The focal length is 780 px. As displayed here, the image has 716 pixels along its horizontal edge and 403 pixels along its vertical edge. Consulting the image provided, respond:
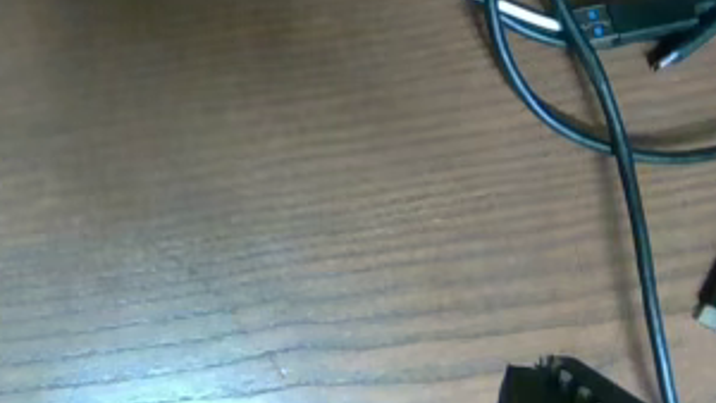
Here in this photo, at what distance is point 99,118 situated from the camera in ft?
0.765

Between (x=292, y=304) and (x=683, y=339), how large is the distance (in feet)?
0.445

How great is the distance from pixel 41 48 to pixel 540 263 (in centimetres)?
17.7

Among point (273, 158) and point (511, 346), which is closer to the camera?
point (273, 158)

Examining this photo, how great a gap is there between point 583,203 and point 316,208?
0.092 m

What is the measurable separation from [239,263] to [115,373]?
5.1cm

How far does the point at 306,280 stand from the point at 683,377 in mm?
134

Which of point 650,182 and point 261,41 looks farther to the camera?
point 650,182

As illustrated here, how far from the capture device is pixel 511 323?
27.0cm

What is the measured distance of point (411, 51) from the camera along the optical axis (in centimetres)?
26.1

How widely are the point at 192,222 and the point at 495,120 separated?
0.350 feet

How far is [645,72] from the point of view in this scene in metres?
0.283

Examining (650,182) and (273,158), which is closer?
(273,158)

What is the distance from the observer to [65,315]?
231mm

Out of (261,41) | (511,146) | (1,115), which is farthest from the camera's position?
(511,146)

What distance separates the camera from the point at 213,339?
244 mm

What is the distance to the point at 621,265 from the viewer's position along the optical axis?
28.1 centimetres

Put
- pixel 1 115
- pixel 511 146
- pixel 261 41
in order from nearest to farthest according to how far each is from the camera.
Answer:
1. pixel 1 115
2. pixel 261 41
3. pixel 511 146

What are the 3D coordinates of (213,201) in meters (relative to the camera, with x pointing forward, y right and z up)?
(0.243, -0.046, 0.000)

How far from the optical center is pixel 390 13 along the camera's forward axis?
0.259 metres

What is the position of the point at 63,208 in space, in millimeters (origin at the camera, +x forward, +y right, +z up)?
(230, -91, -3)

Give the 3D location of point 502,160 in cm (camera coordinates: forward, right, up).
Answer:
(26.9, 4.7, 1.4)

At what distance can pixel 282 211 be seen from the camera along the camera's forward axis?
249mm
